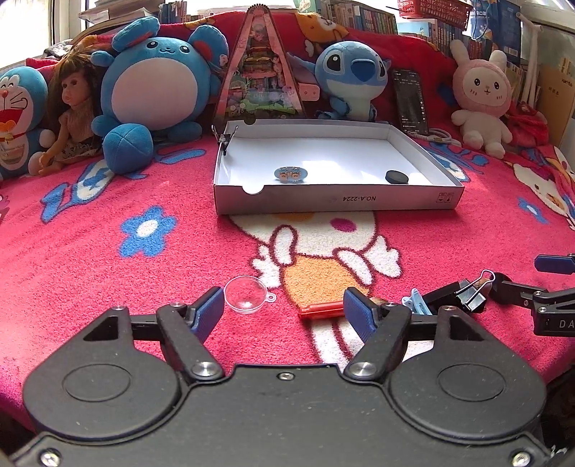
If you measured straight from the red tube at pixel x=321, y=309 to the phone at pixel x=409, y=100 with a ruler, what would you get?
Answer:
about 564 millimetres
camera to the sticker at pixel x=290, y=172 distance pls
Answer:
about 320 millimetres
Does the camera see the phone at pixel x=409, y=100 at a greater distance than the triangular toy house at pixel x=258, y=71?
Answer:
yes
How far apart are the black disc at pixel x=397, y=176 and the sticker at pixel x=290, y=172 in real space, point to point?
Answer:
about 151 millimetres
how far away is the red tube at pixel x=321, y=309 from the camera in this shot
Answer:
about 179 millimetres
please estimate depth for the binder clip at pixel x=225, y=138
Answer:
about 348 millimetres
